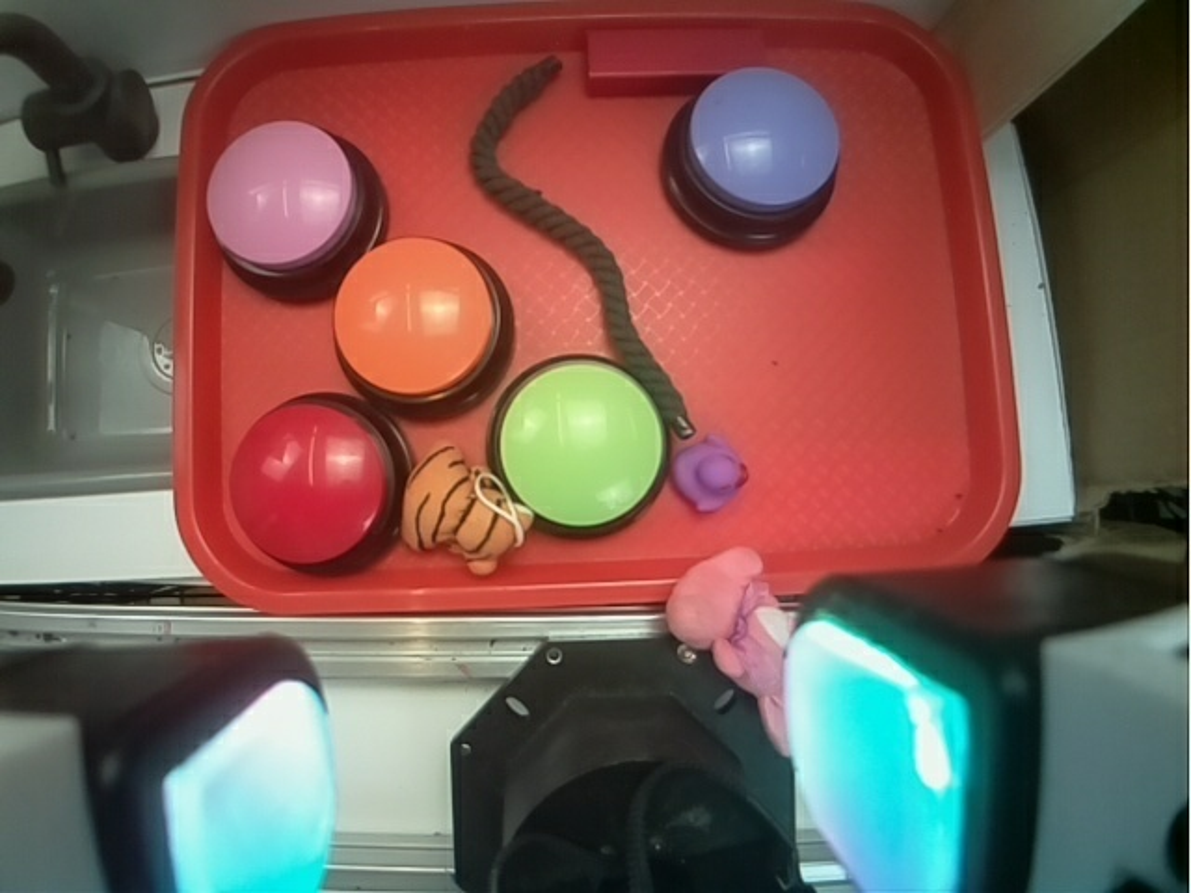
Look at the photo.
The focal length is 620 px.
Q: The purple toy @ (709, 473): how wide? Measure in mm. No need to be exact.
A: 33 mm
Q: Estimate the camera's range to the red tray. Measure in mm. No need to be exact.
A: 303 mm
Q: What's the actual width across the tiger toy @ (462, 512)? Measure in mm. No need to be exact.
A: 57 mm
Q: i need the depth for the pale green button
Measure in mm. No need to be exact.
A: 274 mm
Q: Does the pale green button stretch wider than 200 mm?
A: no
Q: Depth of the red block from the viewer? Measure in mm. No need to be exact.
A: 298 mm
